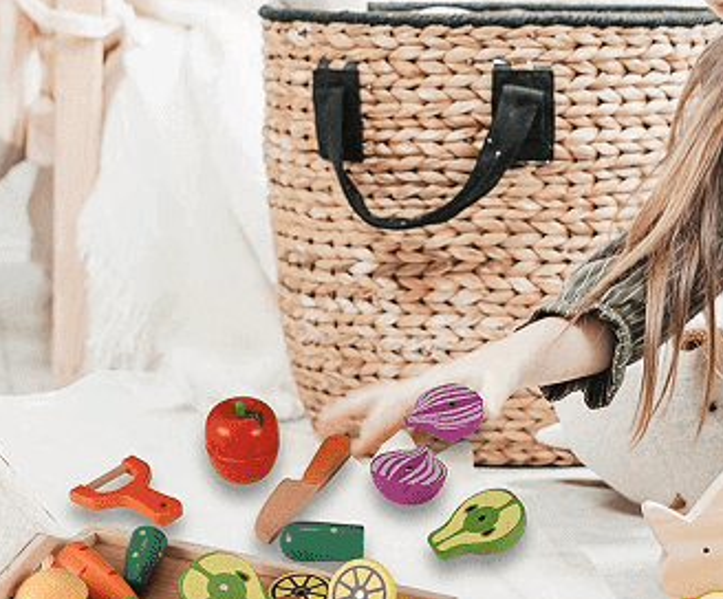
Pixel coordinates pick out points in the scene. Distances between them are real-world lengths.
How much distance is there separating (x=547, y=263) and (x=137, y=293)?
1.30 ft

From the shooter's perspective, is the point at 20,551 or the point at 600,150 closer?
the point at 20,551

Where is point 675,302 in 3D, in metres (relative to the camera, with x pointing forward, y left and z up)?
(1.07, -0.19, 0.00)

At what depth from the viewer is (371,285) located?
1.35 m

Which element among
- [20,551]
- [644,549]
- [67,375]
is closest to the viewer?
[20,551]

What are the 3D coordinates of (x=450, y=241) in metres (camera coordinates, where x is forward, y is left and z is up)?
(1.32, -0.07, 0.04)

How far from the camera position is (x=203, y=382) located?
4.83ft

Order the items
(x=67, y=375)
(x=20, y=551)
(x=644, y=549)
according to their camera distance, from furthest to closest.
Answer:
(x=67, y=375) > (x=644, y=549) > (x=20, y=551)

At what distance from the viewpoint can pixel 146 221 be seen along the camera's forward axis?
153 centimetres

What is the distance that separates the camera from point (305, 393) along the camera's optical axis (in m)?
1.43

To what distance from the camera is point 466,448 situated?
1.04 m

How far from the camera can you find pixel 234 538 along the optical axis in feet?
3.65

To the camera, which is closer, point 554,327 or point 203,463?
point 554,327

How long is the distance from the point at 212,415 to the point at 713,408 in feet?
1.14

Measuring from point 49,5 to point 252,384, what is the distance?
1.37ft

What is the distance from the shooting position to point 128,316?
1526 mm

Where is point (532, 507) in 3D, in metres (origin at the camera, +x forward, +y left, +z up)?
(1.22, -0.12, -0.14)

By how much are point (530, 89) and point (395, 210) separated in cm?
14

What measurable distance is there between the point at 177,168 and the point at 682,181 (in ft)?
1.96

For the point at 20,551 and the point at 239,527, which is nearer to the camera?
the point at 20,551

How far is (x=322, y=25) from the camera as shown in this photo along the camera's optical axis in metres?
1.31

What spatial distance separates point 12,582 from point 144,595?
82mm

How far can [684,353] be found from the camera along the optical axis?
1187mm
